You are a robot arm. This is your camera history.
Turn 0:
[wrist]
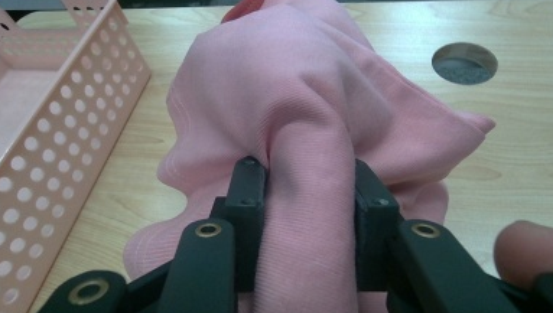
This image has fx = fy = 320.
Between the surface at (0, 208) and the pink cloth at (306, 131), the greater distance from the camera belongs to the surface at (0, 208).
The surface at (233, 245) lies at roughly 6.5 centimetres from the camera.
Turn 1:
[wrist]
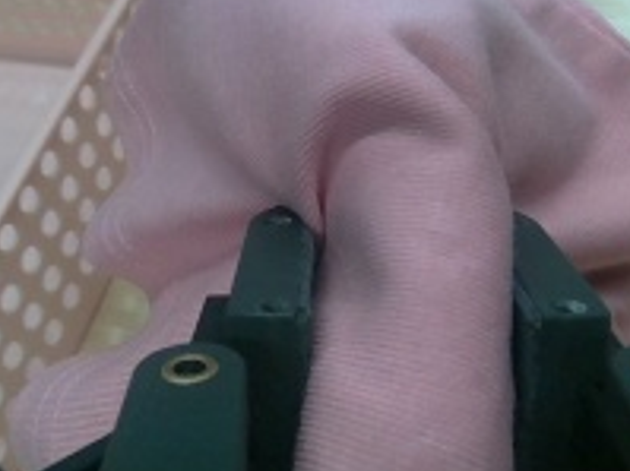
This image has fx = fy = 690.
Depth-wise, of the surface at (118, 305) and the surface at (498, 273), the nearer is the surface at (498, 273).
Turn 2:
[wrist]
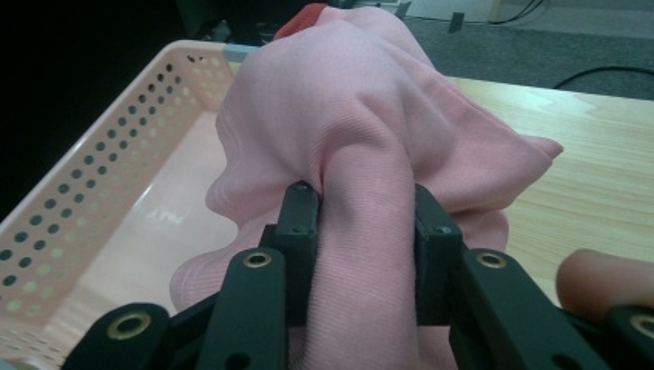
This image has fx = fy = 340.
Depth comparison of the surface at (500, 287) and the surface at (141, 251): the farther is the surface at (141, 251).
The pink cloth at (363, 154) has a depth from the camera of 8.1 centimetres.
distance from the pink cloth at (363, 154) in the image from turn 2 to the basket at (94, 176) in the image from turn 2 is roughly 29.8 centimetres
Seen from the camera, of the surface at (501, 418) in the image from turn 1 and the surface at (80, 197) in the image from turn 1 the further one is the surface at (80, 197) in the image from turn 1.
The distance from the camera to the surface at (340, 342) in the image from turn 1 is 7.4 centimetres.
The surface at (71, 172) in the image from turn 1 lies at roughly 25.2 centimetres from the camera.
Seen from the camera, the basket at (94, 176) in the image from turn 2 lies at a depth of 29.1 centimetres.
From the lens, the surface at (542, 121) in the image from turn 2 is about 31.2 centimetres away.
